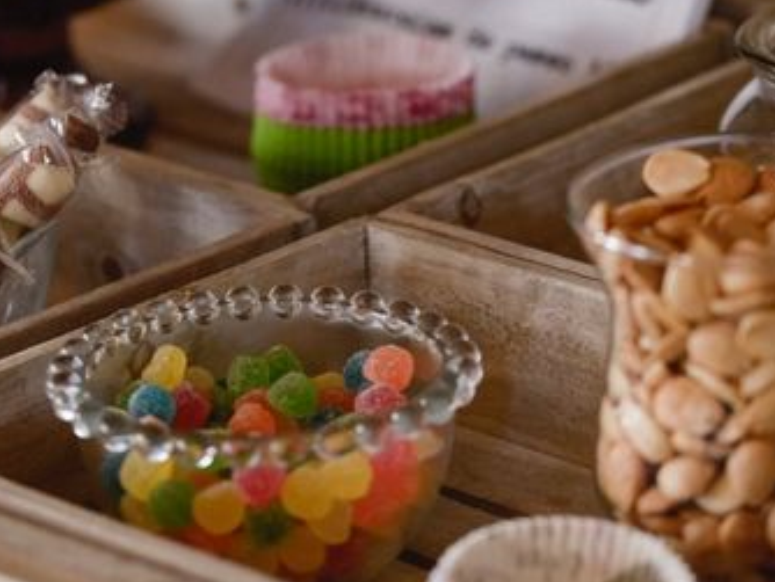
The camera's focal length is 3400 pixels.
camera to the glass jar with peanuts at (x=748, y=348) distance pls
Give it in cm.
Estimated at 86.9 centimeters.
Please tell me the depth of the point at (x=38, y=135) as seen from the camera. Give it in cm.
Around 103.2 centimeters.
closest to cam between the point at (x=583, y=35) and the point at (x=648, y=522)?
Closer: the point at (x=648, y=522)
